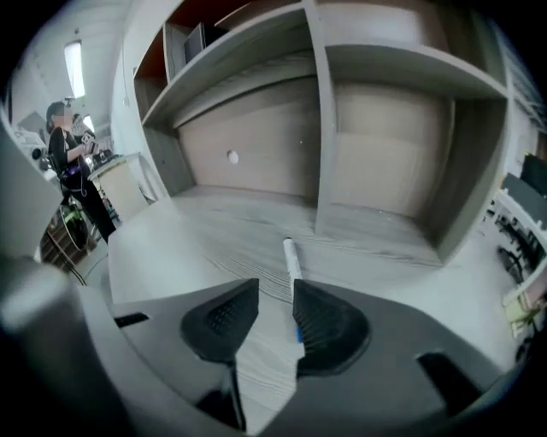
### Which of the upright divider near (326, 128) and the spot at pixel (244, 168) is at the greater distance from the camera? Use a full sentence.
Between the upright divider near (326, 128) and the spot at pixel (244, 168), the greater distance from the camera belongs to the spot at pixel (244, 168).

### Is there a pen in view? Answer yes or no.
Yes

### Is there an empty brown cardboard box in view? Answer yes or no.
No

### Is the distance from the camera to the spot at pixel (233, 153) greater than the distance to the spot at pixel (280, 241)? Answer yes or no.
Yes

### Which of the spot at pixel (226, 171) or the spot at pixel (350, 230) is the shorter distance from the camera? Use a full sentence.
Comparing how far the spot at pixel (226, 171) and the spot at pixel (350, 230) are from the camera, the nearer is the spot at pixel (350, 230).

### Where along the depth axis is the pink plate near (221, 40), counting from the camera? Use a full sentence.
There isn't a pink plate in this view.

